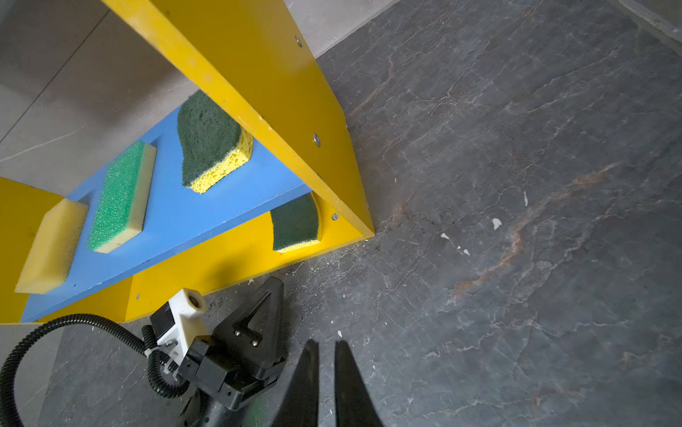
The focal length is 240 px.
Q1. What's the remaining forward stroke to the wavy sponge at 216,143?
[A] 29 centimetres
[B] 4 centimetres
[C] 15 centimetres
[D] 8 centimetres
A1. C

Q2. In the end effector's frame, what is the left/right and up/down move toward the wavy sponge at 216,143?
[A] right by 9 centimetres, down by 5 centimetres
[B] right by 9 centimetres, up by 5 centimetres
[C] left by 9 centimetres, up by 5 centimetres
[D] left by 9 centimetres, down by 5 centimetres
A2. C

